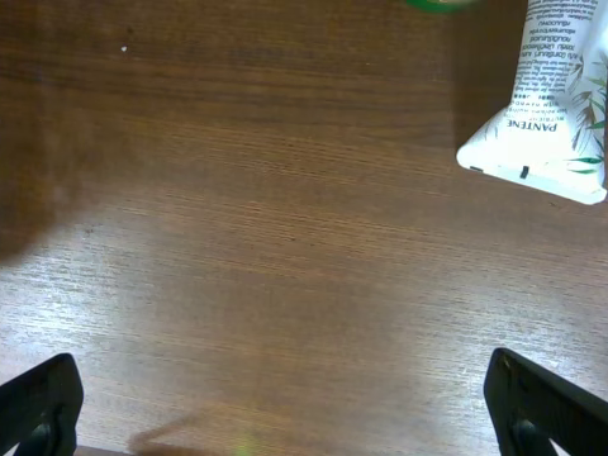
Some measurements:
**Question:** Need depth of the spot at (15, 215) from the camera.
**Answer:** 28.5 centimetres

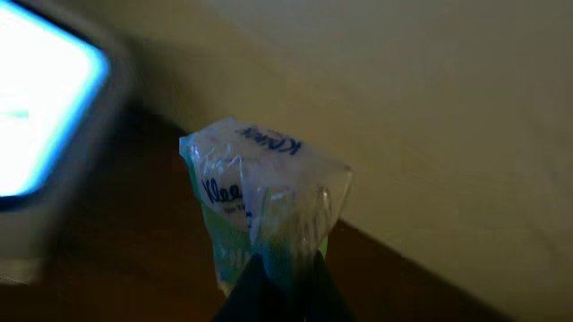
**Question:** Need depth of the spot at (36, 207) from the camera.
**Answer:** 16.5 centimetres

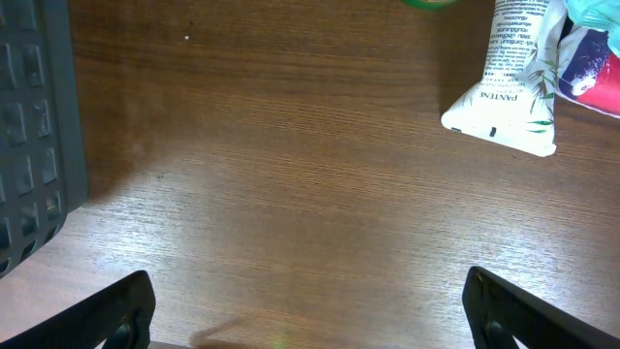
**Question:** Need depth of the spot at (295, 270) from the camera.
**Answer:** 31.1 centimetres

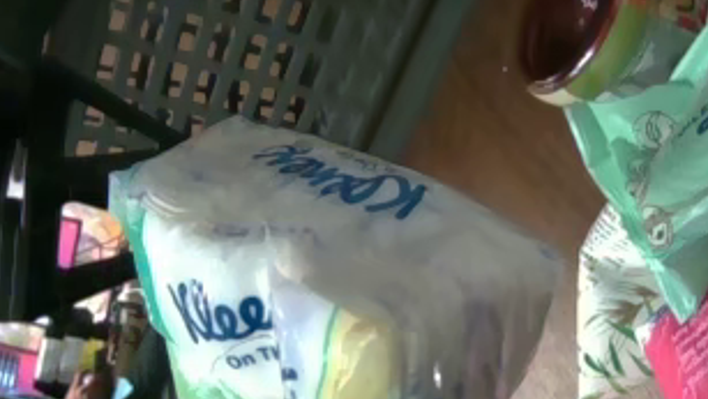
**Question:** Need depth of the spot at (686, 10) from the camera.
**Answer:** 26.2 centimetres

